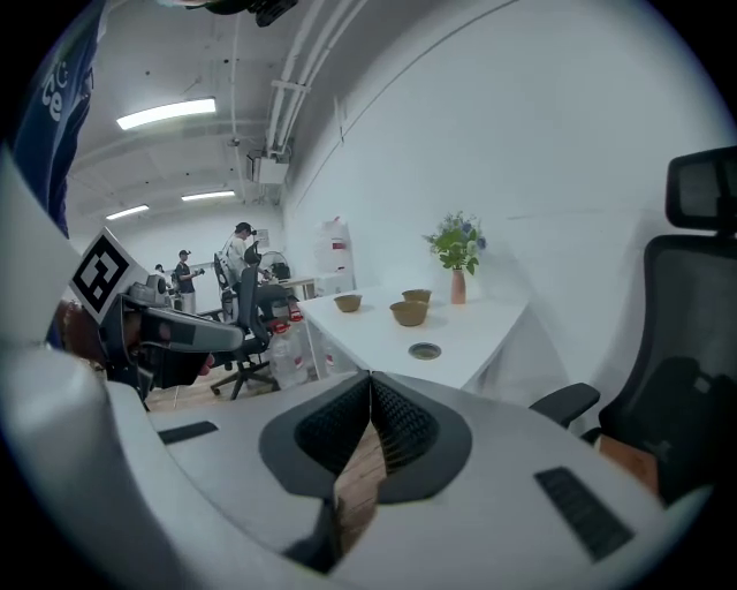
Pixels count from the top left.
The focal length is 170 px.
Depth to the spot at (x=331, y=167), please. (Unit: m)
1.68 metres

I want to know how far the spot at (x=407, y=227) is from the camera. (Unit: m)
0.97 metres

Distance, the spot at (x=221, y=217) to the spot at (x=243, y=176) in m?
1.79 metres

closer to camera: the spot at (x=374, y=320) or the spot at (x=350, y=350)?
The spot at (x=350, y=350)

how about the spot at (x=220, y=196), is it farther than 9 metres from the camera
No

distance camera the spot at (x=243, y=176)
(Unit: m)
3.05 metres

